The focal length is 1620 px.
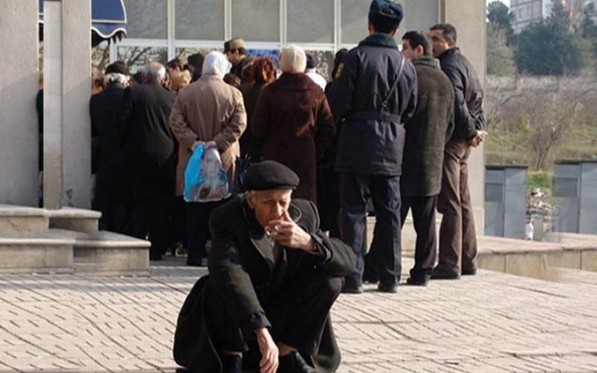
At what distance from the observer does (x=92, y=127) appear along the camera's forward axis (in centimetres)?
1441

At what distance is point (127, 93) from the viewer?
14.1 meters

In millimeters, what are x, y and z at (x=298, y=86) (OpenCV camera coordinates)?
(3, -779, 12672)

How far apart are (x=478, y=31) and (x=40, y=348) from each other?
29.2 feet

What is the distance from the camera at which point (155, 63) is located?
14.5 m

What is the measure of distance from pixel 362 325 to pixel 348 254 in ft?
8.67

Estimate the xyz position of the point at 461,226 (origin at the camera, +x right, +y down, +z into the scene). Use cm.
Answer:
(138, 34, 1370)

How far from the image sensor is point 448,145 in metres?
13.6

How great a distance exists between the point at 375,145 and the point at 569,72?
54.3 metres

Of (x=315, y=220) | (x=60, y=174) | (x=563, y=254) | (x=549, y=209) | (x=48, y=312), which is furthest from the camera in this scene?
(x=549, y=209)

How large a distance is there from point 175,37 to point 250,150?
16.8ft

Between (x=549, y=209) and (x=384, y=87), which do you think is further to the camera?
(x=549, y=209)

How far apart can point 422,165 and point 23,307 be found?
3624 millimetres

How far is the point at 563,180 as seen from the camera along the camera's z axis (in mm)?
26906

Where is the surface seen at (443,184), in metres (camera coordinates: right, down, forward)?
(1.22, -0.02, 13.58)

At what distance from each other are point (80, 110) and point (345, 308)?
3.90m

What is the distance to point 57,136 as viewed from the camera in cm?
1337

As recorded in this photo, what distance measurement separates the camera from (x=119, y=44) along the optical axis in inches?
706

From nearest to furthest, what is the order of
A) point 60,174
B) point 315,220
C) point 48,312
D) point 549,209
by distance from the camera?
point 315,220, point 48,312, point 60,174, point 549,209

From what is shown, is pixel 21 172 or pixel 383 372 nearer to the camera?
pixel 383 372

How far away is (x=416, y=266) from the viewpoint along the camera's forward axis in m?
13.0

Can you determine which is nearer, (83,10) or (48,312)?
(48,312)

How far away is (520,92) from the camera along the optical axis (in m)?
59.0
